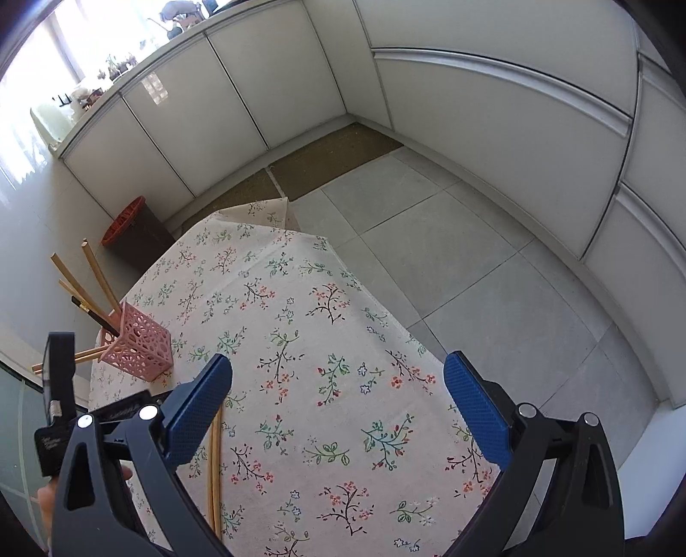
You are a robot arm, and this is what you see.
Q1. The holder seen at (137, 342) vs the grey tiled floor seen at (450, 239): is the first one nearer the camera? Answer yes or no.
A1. yes

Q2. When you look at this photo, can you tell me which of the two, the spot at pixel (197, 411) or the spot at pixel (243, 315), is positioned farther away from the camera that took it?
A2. the spot at pixel (243, 315)

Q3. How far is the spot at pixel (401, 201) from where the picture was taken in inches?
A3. about 28.5 inches

